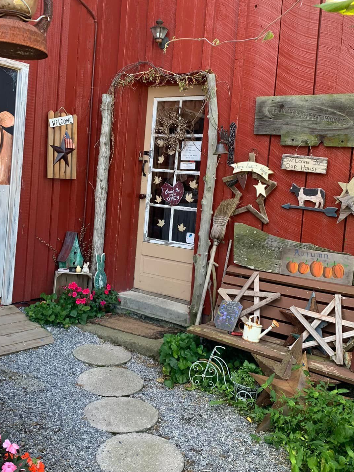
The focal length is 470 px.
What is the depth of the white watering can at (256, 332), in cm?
365.6
